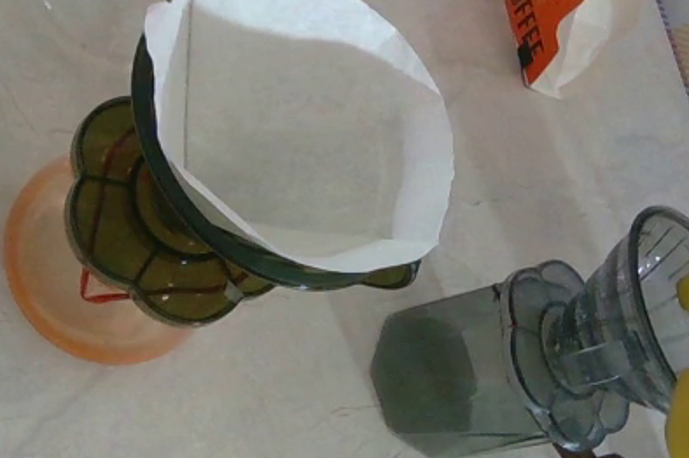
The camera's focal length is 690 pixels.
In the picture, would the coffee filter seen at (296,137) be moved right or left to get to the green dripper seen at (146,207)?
Left
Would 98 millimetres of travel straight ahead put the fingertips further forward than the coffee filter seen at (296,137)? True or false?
False
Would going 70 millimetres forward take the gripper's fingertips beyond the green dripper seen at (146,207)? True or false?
False
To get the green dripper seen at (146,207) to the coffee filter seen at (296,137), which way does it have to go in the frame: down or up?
Up
